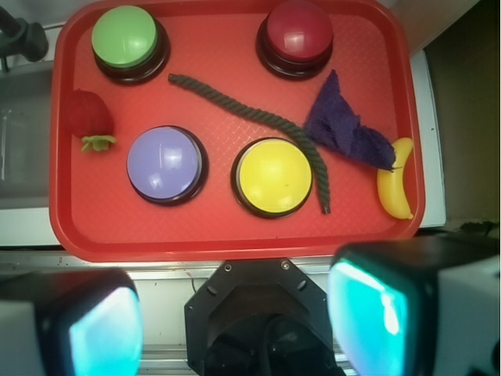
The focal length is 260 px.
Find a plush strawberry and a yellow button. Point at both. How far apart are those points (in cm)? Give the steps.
Plush strawberry: at (87, 117), depth ≈ 25.3 cm
Yellow button: at (274, 177), depth ≈ 25.3 cm
Offset across the image ≈ 19.7 cm
Depth offset = 25.3 − 25.3 = 0.0 cm
Straight-line distance = √(offset across the image² + depth offset²) = √(19.7² + 0.0²) = 19.7 cm
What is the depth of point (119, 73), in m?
0.28
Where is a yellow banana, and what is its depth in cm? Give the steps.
Position in the image: (394, 188)
Opposite edges: (394, 217), (395, 141)
Size in the image = √((395 − 394)² + (217 − 141)²) = 76 px
Real size ≈ 8.4 cm
Distance = focal length × real size / size in the image = 260 × 8.4 / 76 = 28.7 cm
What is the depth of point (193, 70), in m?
0.30
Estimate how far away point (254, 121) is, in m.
0.29
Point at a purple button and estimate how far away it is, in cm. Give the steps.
Position in the image: (165, 163)
Opposite edges: (127, 166), (206, 166)
Size in the image = 206 − 127 = 79 px
Real size ≈ 8.0 cm
Distance = focal length × real size / size in the image = 260 × 8.0 / 79 = 26.3 cm
